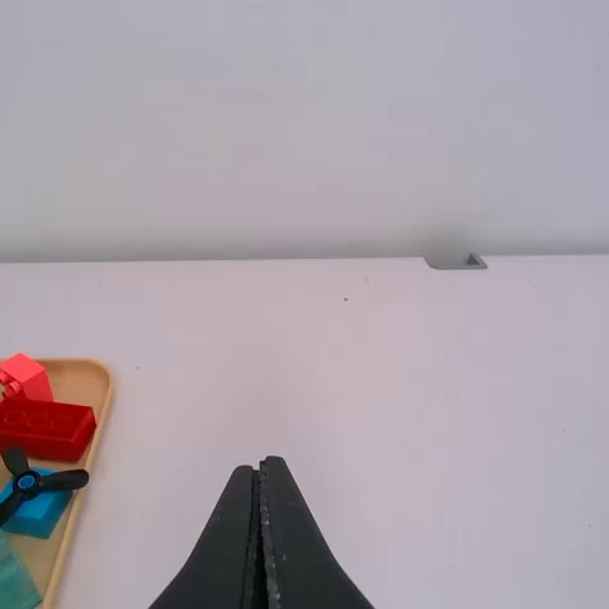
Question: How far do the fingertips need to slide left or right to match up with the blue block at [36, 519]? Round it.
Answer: 12 cm to the left.

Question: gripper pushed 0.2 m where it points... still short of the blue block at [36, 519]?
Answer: Nope.

